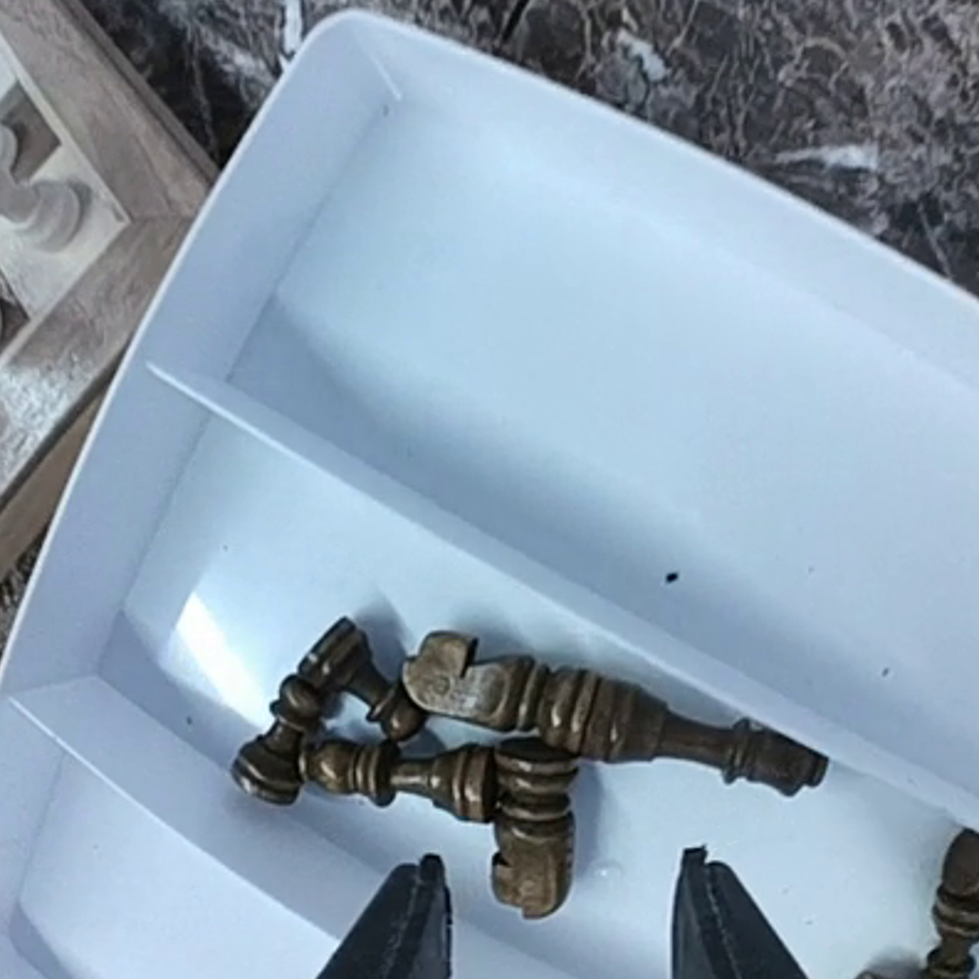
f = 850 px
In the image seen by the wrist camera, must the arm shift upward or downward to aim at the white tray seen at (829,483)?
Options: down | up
up
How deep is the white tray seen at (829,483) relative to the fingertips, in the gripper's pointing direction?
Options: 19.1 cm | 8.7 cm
8.7 cm
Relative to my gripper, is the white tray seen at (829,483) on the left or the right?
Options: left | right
right
